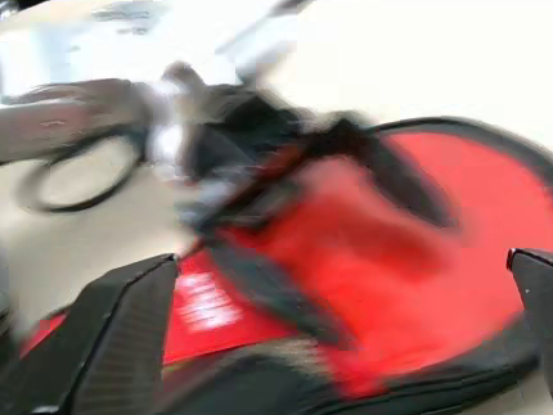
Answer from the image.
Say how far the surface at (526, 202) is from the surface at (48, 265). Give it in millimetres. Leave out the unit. 258
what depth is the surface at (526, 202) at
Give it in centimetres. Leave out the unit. 24.3
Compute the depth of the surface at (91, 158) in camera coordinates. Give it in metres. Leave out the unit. 0.352
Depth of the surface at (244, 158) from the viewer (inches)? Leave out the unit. 8.6
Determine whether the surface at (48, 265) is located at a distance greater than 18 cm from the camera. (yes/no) Yes
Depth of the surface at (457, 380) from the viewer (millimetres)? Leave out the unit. 189
